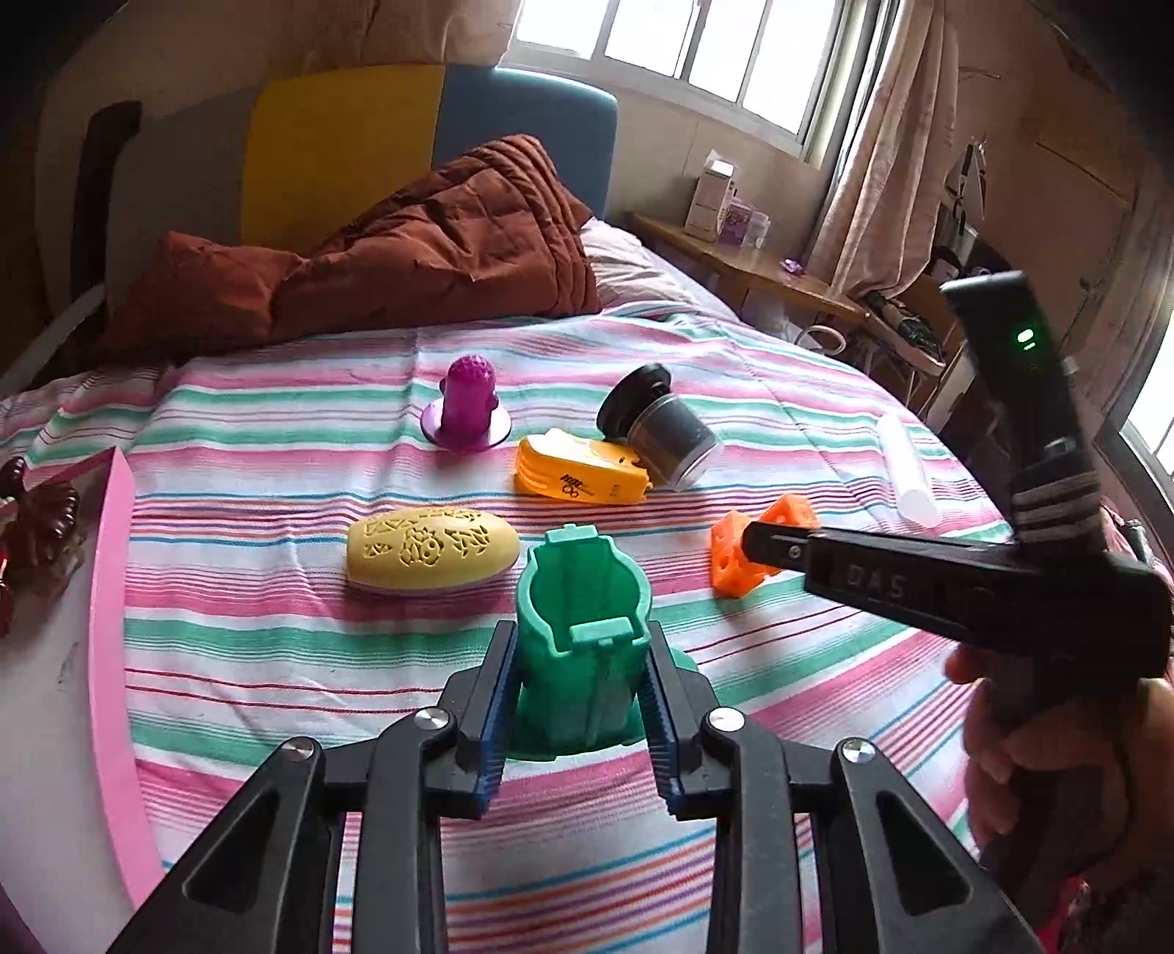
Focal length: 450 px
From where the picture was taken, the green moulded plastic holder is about 12 centimetres away.
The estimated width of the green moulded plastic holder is 3 centimetres.
